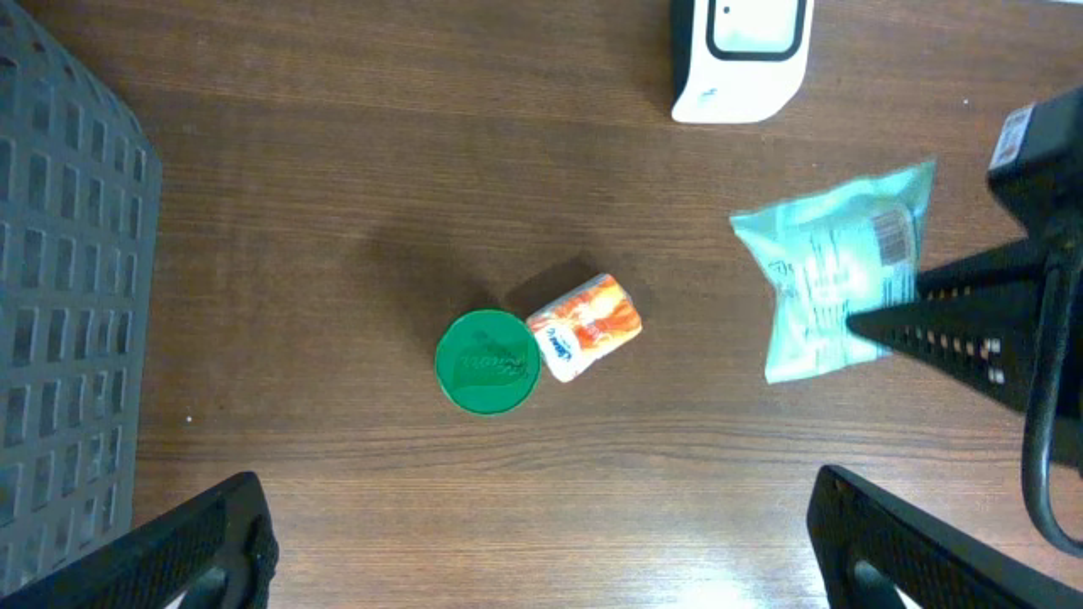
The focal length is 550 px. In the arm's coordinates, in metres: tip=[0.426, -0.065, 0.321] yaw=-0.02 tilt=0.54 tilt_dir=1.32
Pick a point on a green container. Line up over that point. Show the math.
Green container: at (486, 349)
Where the gripper would land: (485, 385)
Offset right in the picture ~ 0.001 m
Offset up in the picture ~ 0.022 m
Picture right, in the arm's axes = (cos(yaw), sin(yaw)) = (cos(-0.02), sin(-0.02)) = (1.000, -0.020)
Picture up, in the arm's axes = (-sin(yaw), cos(yaw)) = (0.020, 1.000)
Move = offset right * picture right + offset up * picture up = 0.001 * (1.000, -0.020) + 0.022 * (0.020, 1.000) = (0.001, 0.022) m
Target = tip + move = (0.426, -0.065) + (0.001, 0.022) = (0.427, -0.043) m
Distance to move = sqrt(0.001**2 + 0.022**2) = 0.022 m
Lined up before moving (within 0.02 m)? 0.022 >= 0.02, so no
